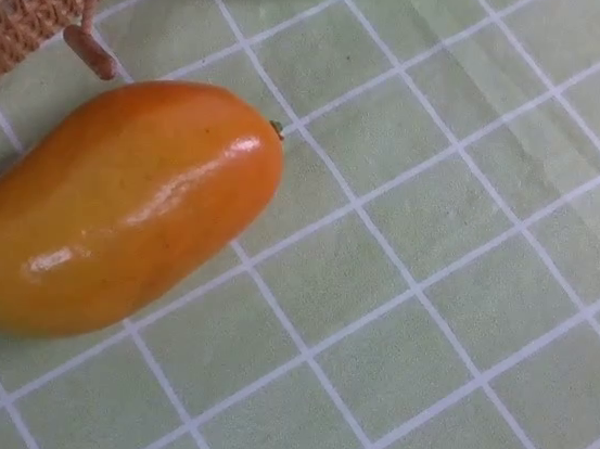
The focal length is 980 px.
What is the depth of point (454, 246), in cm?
36.2
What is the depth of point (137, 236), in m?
0.291
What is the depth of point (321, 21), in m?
0.393
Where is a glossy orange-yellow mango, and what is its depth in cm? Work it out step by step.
Position in the image: (144, 183)
Endpoints: (47, 136), (171, 286)
Span in the image = √((171 - 47)² + (286 - 136)²) = 195 px
True span ≈ 6.0 cm
Distance = focal length · true span / span in the image = 980 · 6.0 / 195 = 30.2 cm
